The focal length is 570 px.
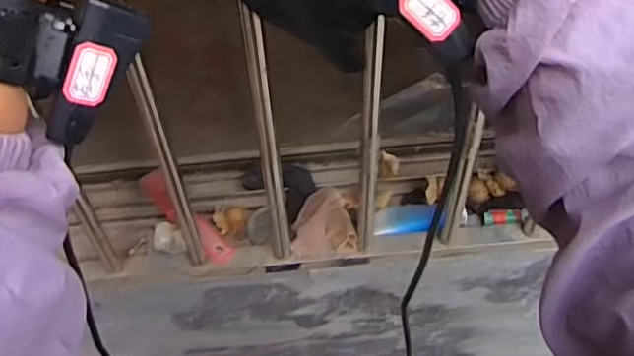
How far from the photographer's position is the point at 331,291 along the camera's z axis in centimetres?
83.2

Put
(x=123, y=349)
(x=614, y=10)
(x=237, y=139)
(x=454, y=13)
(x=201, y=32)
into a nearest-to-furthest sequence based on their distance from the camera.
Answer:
1. (x=614, y=10)
2. (x=454, y=13)
3. (x=201, y=32)
4. (x=237, y=139)
5. (x=123, y=349)

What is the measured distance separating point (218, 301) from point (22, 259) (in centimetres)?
60.7

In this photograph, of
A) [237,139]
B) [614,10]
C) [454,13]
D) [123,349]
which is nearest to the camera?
[614,10]

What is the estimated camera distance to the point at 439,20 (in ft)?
0.890

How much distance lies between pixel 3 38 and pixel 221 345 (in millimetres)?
799

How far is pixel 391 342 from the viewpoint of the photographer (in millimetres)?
957

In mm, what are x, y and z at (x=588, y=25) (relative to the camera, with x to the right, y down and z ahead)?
(111, -63, 235)

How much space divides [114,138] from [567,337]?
66.6 cm

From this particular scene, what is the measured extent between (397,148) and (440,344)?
36.5cm

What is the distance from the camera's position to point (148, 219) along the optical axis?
2.869 ft

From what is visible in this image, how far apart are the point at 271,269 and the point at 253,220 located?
0.078 metres

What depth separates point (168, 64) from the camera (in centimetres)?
75.3

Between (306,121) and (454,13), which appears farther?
(306,121)

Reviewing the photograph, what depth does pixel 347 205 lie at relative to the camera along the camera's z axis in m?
0.793

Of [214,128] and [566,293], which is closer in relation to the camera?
[566,293]

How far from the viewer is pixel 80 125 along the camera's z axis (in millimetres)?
271

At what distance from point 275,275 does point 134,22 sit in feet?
1.894

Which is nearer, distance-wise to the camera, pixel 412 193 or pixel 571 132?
pixel 571 132

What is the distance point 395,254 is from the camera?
784 millimetres

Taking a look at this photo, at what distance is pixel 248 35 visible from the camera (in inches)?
20.30

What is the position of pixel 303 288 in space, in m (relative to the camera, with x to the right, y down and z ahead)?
(-0.019, 0.158, 0.817)

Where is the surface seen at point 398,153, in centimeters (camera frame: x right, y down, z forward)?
(12.5, -3.7, 88.1)
